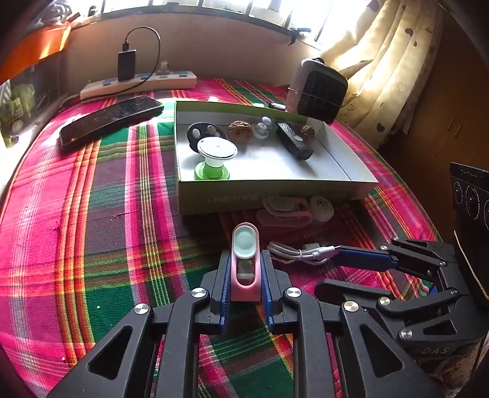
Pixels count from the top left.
**If this scene were split into depth-ordered layers for compositing, would the layer for the white lid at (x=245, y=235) sit above the layer for the black phone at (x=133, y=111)?**
Yes

**Suppose the white lid leans over sideways onto the black phone. Which side of the white lid should be propped, left or right, camera's view?**
Left

**Filling the blank in 'the black phone is to the ___ of the white lid', which word makes it false, right or left?**
Right

**The power strip sits toward which compass direction, east or west, if this photo was taken with the camera level and looking south?**
East

